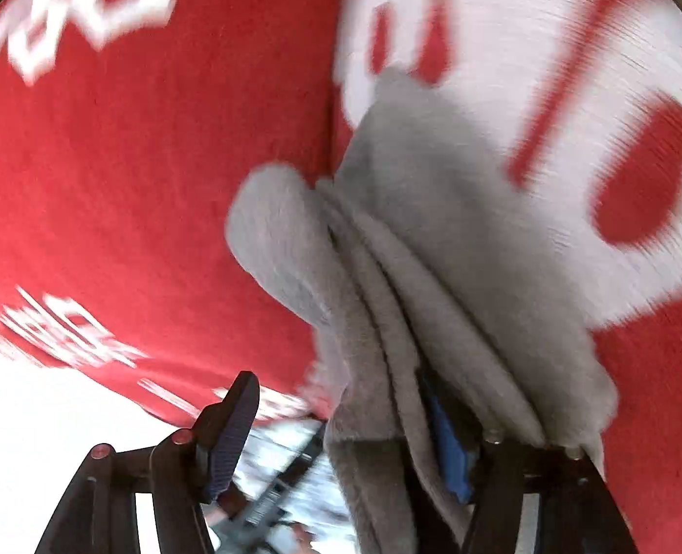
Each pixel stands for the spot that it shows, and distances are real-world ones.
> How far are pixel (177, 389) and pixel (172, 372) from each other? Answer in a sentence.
Taking depth into account, pixel (177, 389) and pixel (172, 372) are 151 mm apart.
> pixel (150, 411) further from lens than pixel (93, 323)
yes
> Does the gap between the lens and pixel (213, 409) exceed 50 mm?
yes
